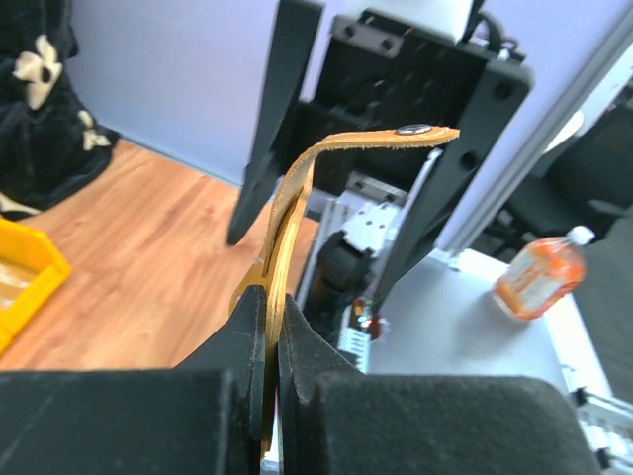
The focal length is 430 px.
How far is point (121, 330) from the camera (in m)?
0.574
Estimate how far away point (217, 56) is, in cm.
82.1
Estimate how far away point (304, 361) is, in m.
0.084
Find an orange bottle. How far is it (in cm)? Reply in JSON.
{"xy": [546, 272], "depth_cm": 76.6}
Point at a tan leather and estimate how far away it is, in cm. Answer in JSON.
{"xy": [290, 217], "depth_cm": 13.5}
